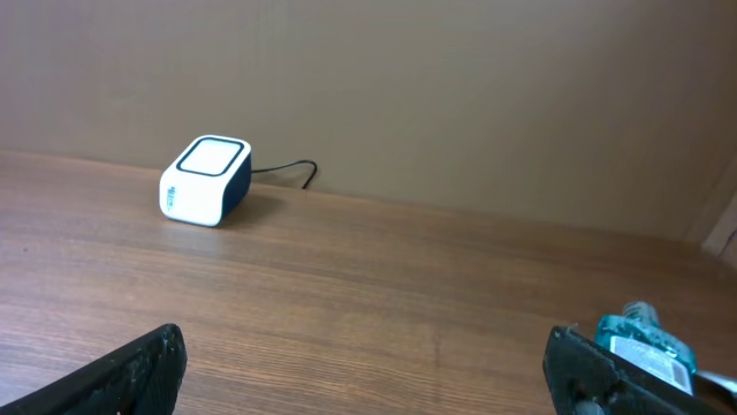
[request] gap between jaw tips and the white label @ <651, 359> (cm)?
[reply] 34.5
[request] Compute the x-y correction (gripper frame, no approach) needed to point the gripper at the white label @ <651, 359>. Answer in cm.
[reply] 24.4 right, then 18.0 down
